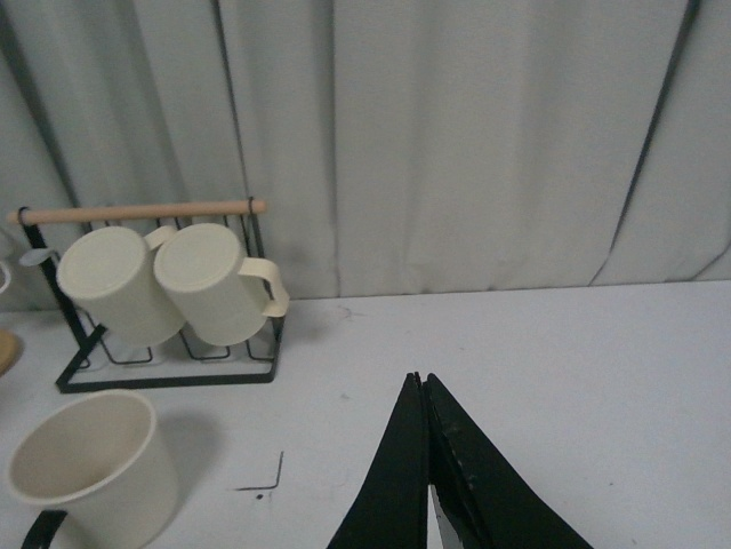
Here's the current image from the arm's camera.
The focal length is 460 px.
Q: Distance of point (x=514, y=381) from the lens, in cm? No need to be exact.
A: Approximately 47cm
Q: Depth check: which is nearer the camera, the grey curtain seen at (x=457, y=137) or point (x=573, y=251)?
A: The grey curtain seen at (x=457, y=137)
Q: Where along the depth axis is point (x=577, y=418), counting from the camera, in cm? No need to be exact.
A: Approximately 43cm
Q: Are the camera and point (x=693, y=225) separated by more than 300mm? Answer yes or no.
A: Yes
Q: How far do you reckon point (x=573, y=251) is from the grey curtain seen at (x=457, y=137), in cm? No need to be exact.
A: Approximately 22cm
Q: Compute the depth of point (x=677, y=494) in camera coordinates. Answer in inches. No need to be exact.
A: Approximately 14in
